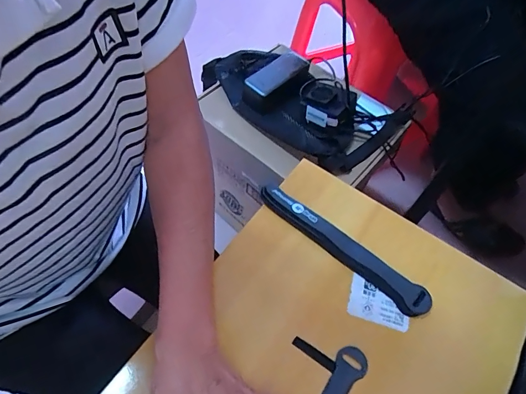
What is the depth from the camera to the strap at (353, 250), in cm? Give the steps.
Edges: (261, 195), (429, 311)
Physical size parallel to the image plane ≈ 20.9 cm
Size in the image = √((429 - 261)² + (311 - 195)²) = 204 px
Focal length ≈ 380 px
Depth = focal length · physical size / size in the image = 380 · 20.9 / 204 = 38.9 cm
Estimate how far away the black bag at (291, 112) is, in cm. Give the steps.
Edges: (206, 63), (392, 147)
Physical size parallel to the image plane ≈ 36.7 cm
Size in the image = √((392 - 206)² + (147 - 63)²) = 204 px
Depth = focal length · physical size / size in the image = 380 · 36.7 / 204 = 68.4 cm
